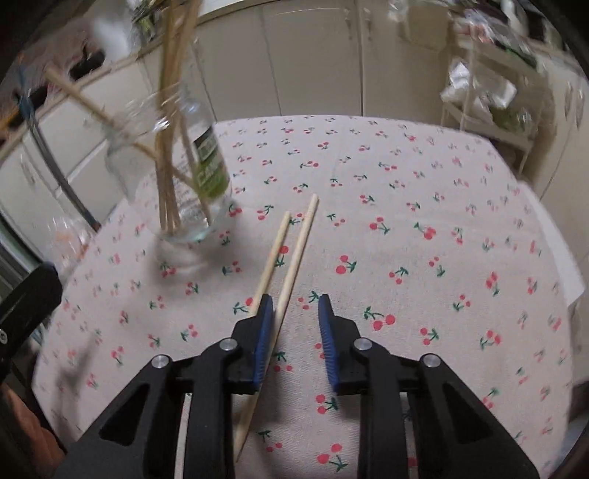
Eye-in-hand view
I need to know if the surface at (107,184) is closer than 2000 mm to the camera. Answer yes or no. yes
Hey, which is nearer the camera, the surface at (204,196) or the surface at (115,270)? the surface at (204,196)
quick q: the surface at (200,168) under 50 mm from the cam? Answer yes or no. no
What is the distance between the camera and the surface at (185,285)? 152 mm
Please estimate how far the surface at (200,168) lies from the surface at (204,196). 21 mm
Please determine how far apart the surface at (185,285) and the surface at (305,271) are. 89 mm
